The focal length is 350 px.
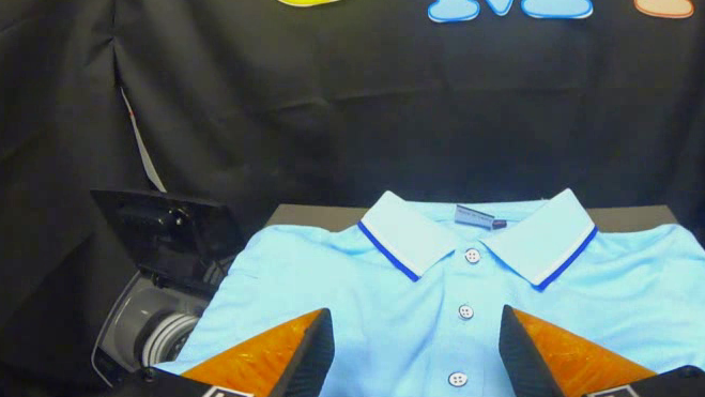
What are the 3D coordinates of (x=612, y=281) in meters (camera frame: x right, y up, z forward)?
(0.146, -0.060, 0.157)

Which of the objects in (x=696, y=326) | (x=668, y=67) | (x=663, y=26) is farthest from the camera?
(x=668, y=67)

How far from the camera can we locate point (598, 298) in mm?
153

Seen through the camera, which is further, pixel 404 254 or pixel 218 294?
pixel 218 294

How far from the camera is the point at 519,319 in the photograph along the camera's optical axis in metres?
0.12

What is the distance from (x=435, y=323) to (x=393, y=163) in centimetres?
72.6

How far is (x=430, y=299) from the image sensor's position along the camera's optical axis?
0.641ft

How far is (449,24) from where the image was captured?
0.64 metres

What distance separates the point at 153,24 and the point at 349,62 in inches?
23.29

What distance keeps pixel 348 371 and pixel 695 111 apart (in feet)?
2.98

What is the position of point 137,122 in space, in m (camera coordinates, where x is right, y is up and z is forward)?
(-0.660, 0.238, 0.882)

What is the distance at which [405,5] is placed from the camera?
25.46 inches

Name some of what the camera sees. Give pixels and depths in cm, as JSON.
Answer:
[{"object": "washing machine", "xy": [158, 283], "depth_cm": 57.4}, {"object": "dark table", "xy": [640, 213], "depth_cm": 21.4}, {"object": "light blue polo shirt", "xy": [469, 336], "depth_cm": 17.0}, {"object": "collar", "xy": [476, 240], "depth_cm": 21.5}]

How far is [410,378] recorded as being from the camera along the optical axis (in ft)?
0.54

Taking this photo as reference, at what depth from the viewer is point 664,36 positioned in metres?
0.43

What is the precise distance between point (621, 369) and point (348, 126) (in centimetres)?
83.7

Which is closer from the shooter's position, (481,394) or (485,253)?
(481,394)

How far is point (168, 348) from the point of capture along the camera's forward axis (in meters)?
0.60
